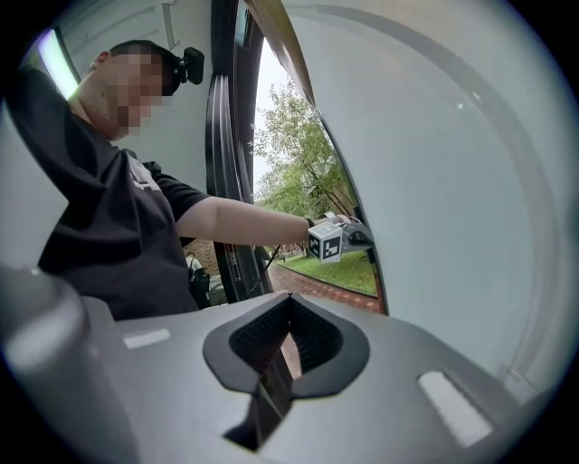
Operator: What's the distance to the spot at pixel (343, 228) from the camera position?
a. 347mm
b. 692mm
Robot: a. 347mm
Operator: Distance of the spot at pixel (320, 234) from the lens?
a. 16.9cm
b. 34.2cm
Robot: b. 34.2cm
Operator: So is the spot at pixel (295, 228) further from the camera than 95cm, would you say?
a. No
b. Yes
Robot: a. No
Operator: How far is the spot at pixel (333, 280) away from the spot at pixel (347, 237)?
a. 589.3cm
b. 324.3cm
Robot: b. 324.3cm
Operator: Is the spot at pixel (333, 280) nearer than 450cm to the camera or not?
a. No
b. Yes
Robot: b. Yes
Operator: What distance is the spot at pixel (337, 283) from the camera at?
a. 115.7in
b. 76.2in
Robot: a. 115.7in
